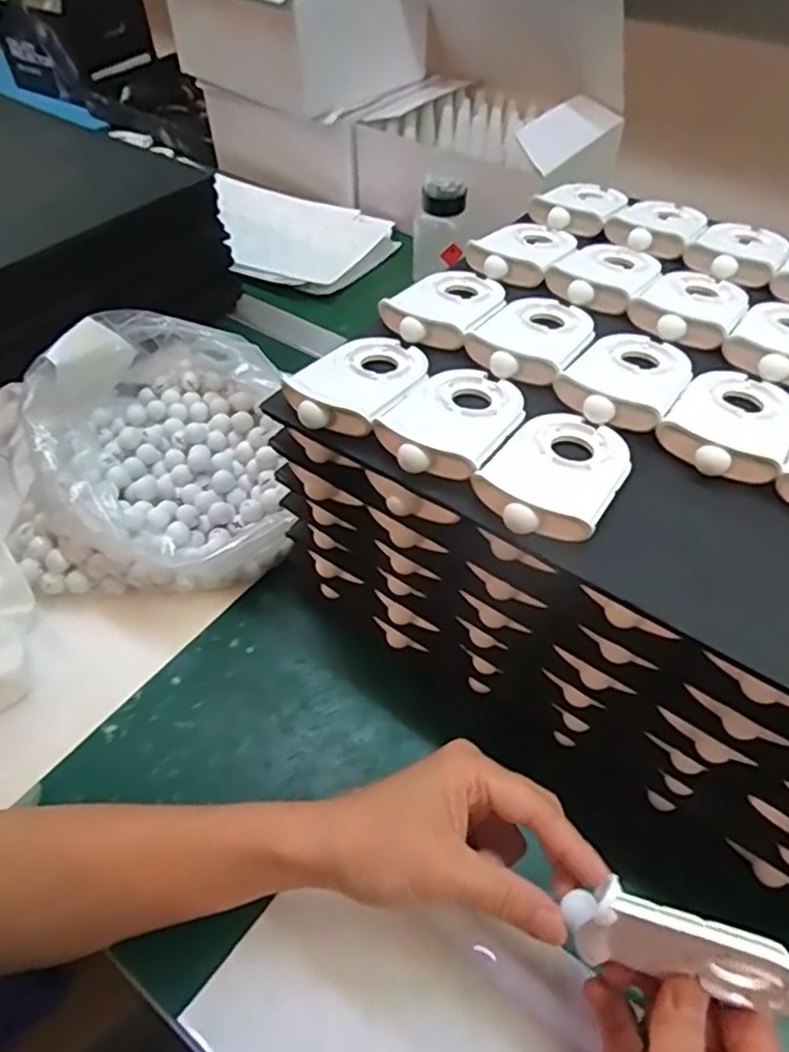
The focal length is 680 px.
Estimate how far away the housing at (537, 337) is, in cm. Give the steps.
Endpoints: (464, 342), (592, 342)
Physical size ~ 7.5 cm
Size in pixels = 592 - 464 = 128 px
Depth = focal length * physical size / size in pixels = 680 * 7.5 / 128 = 39.8 cm
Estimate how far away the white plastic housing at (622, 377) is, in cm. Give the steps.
Endpoints: (652, 340), (590, 421)
Physical size ~ 5.6 cm
Size in pixels = sqrt((652 - 590)**2 + (421 - 340)**2) = 102 px
Depth = focal length * physical size / size in pixels = 680 * 5.6 / 102 = 37.3 cm
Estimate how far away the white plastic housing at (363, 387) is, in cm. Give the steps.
Endpoints: (300, 422), (420, 350)
Physical size ~ 7.6 cm
Size in pixels = sqrt((420 - 300)**2 + (422 - 350)**2) = 140 px
Depth = focal length * physical size / size in pixels = 680 * 7.6 / 140 = 36.9 cm
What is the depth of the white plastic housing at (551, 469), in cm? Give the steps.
Endpoints: (509, 530), (610, 428)
Physical size ~ 6.8 cm
Size in pixels = sqrt((610 - 509)**2 + (530 - 428)**2) = 144 px
Depth = focal length * physical size / size in pixels = 680 * 6.8 / 144 = 32.1 cm
